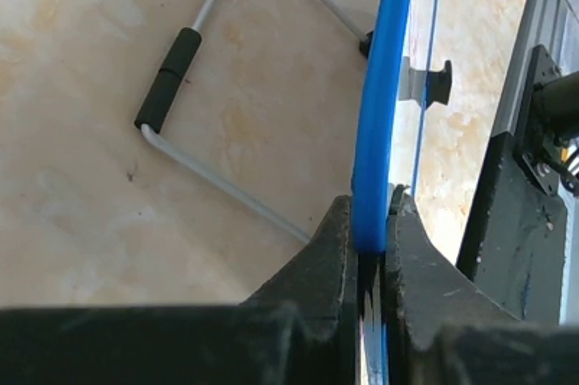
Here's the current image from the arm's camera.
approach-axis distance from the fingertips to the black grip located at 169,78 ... 9.1cm
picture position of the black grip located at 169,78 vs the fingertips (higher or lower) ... higher
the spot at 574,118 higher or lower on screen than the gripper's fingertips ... higher
